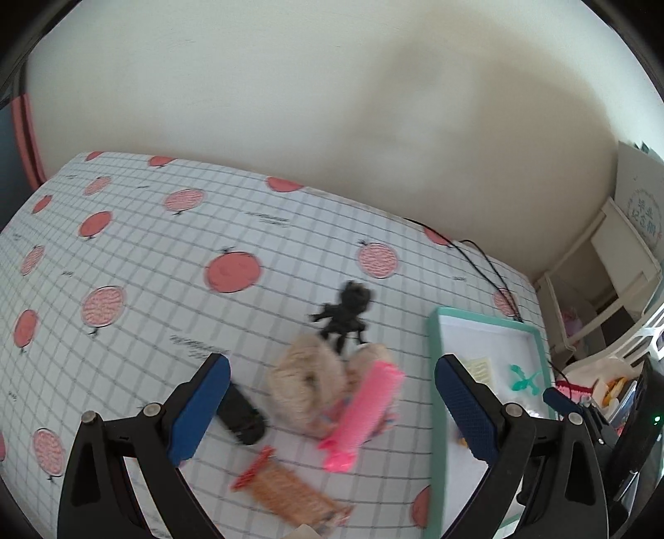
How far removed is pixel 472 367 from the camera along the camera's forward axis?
0.260m

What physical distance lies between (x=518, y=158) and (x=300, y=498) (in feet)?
1.895

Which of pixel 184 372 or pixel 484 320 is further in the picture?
pixel 484 320

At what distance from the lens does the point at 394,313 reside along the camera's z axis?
0.312 m

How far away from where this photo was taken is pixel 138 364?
203 mm

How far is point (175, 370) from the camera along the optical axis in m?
0.208

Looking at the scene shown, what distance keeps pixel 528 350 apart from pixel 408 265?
0.742ft

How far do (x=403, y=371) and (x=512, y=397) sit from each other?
0.513 feet

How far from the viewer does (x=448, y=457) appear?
0.194 metres

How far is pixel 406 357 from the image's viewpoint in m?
0.275

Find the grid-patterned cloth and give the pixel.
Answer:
[166,257]

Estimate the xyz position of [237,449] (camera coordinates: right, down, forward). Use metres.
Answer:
(-0.079, 0.145, 0.173)

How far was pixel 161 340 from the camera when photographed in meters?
0.223

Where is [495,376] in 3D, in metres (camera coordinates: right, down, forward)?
(0.205, 0.119, 0.252)

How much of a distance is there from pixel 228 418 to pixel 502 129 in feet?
1.831

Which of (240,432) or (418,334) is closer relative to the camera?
(240,432)

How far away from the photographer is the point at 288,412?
195 millimetres

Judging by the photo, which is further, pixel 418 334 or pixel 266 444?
pixel 418 334
